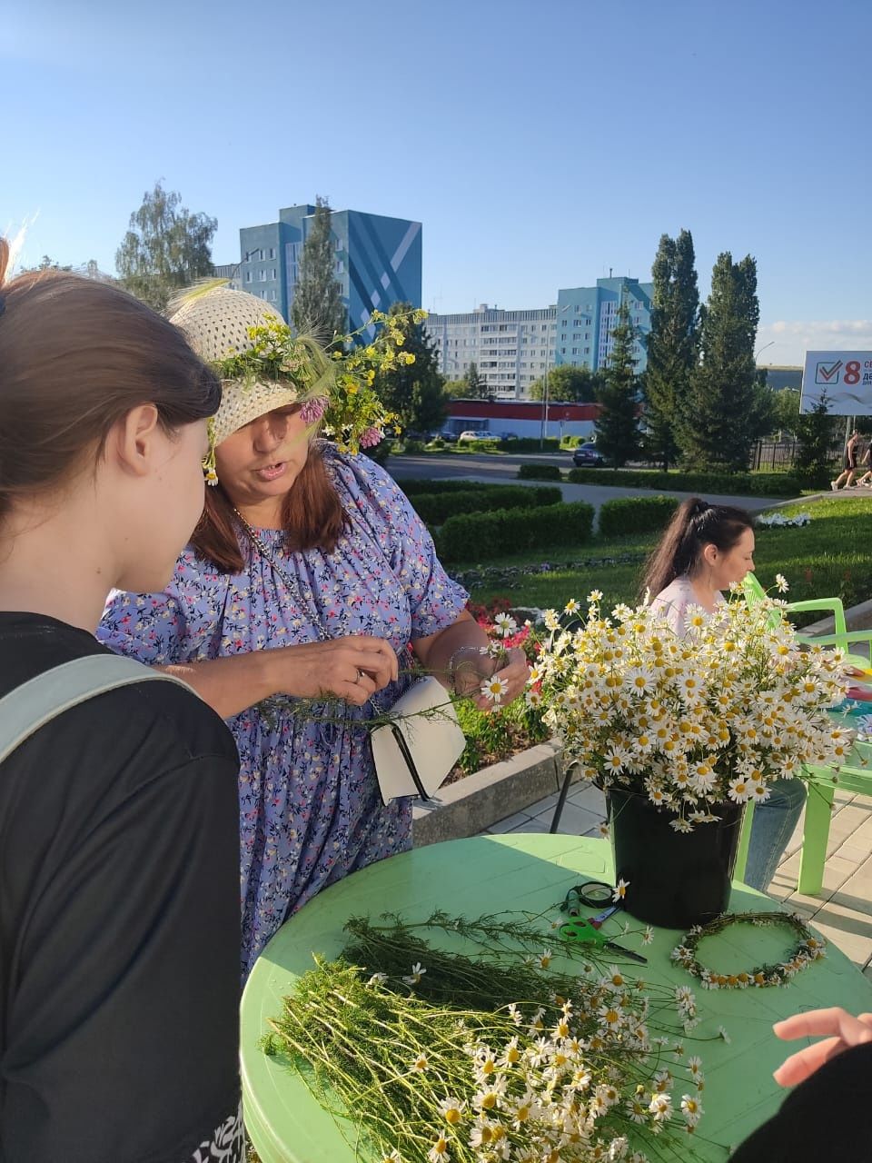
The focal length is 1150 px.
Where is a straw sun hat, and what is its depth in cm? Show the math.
Location: (227, 342)
Endpoints: (210, 287), (256, 419)
Size in the image = √((256 - 210)² + (419 - 287)²) = 140 px
Physical size ≈ 19.0 cm
Depth = focal length × physical size / size in the image = 1150 × 19.0 / 140 = 156.1 cm
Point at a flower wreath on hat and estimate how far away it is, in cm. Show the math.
Location: (287, 366)
Endpoints: (171, 320), (397, 418)
Size in the image = √((397 - 171)² + (418 - 320)²) = 246 px
Physical size ≈ 33.9 cm
Depth = focal length × physical size / size in the image = 1150 × 33.9 / 246 = 158.5 cm
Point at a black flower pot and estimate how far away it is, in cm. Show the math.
Location: (672, 860)
Endpoints: (606, 802), (726, 908)
Size in the image = √((726 - 606)² + (908 - 802)²) = 160 px
Physical size ≈ 21.1 cm
Depth = focal length × physical size / size in the image = 1150 × 21.1 / 160 = 151.7 cm
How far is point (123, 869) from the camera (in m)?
0.869
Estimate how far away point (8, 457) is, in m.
0.982
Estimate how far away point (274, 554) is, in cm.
169.8
